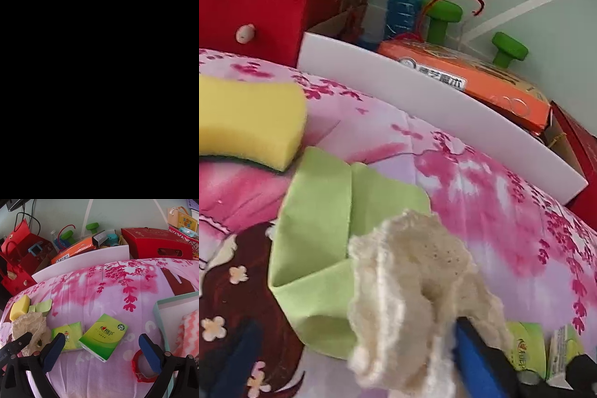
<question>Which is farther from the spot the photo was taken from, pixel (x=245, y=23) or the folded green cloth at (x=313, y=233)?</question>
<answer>Pixel (x=245, y=23).</answer>
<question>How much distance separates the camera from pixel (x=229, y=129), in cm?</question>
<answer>Around 14.4 cm.</answer>
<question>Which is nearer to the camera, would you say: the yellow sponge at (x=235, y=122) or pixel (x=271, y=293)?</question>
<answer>Pixel (x=271, y=293).</answer>
